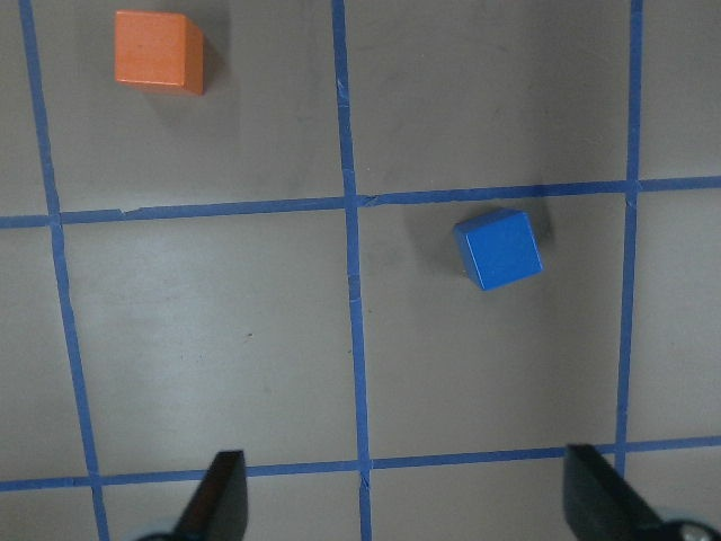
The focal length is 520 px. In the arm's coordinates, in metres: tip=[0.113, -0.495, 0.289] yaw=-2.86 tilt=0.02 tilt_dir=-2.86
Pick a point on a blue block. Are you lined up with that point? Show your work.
Blue block: at (497, 242)
Going straight down, the gripper lands at: (369, 300)
Offset right in the image ≈ 0.095 m
Offset up in the image ≈ 0.051 m
Image right, in the arm's axes = (cos(yaw), sin(yaw)) = (cos(-2.86), sin(-2.86)) = (-0.961, -0.278)
Image up, in the arm's axes = (-sin(yaw), cos(yaw)) = (0.278, -0.961)
Move = offset right × image right + offset up × image up = 0.095 × (-0.961, -0.278) + 0.051 × (0.278, -0.961) = (-0.077, -0.075) m
Goal = tip + move = (0.113, -0.495) + (-0.077, -0.075) = (0.036, -0.570) m
Distance to move = √((-0.077)² + (-0.075)²) = 0.107 m
Lined up (within 0.02 m)? 0.107 ≥ 0.02, so no
